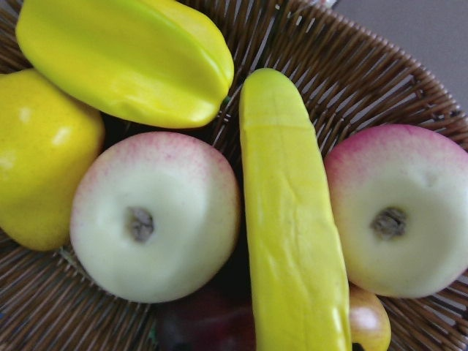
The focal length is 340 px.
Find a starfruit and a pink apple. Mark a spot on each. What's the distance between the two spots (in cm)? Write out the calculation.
Starfruit: at (150, 62), depth ≈ 14.7 cm
Pink apple: at (156, 212), depth ≈ 13.4 cm
Offset in the image plane ≈ 6.4 cm
Depth offset = 14.7 - 13.4 = 1.3 cm
Straight-line distance = sqrt(offset in the image plane^2 + depth offset^2) = sqrt(6.4^2 + 1.3^2) = 6.5 cm
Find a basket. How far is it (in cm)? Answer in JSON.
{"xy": [356, 80], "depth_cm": 18.7}
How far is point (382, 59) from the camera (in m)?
0.175
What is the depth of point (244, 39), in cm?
18.9
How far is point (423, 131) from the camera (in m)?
0.150
